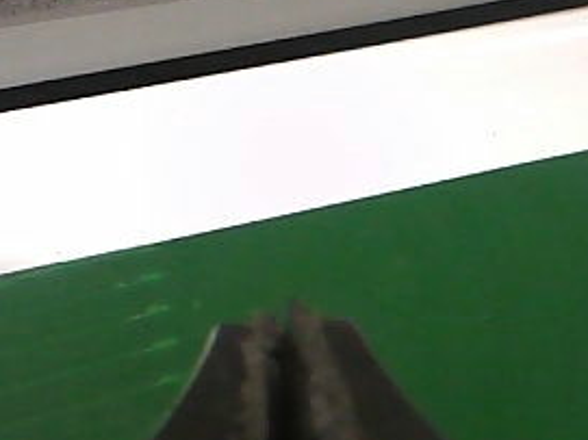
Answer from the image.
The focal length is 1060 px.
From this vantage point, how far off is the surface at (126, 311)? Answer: 35.1 centimeters
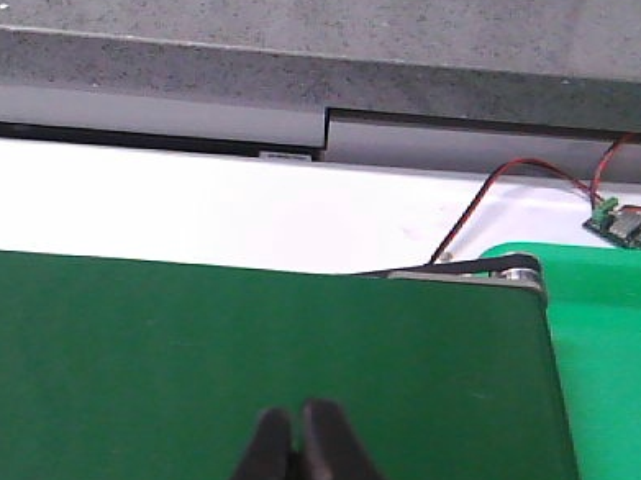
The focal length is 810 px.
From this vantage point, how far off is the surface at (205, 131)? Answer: 59.0 centimeters
